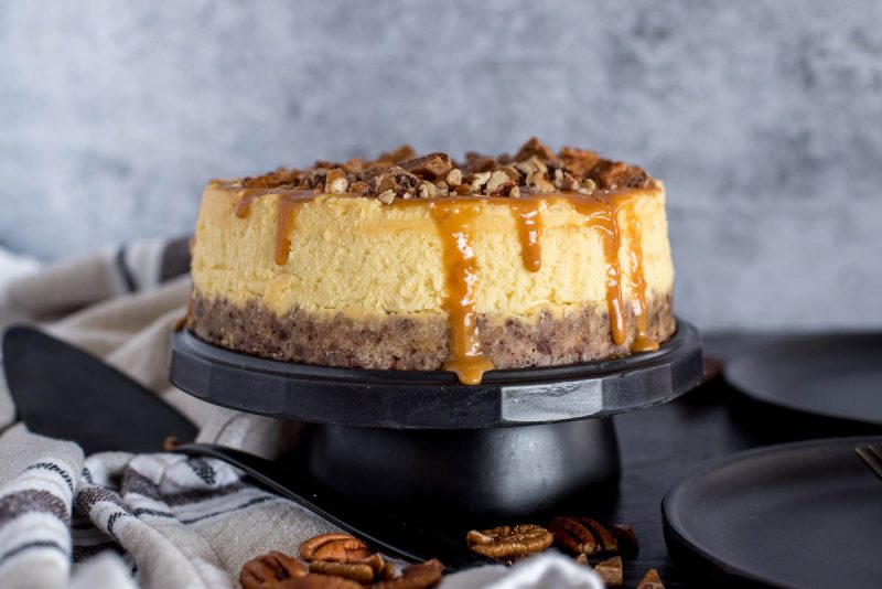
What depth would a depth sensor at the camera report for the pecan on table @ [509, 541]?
From the viewpoint of this photo, the pecan on table @ [509, 541] is 23.1 inches away.

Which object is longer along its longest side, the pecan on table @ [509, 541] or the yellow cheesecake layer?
Setting the pecan on table @ [509, 541] against the yellow cheesecake layer, the bigger one is the yellow cheesecake layer.

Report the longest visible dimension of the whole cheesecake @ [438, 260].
Measured end to end, the whole cheesecake @ [438, 260] is approximately 7.3 inches.

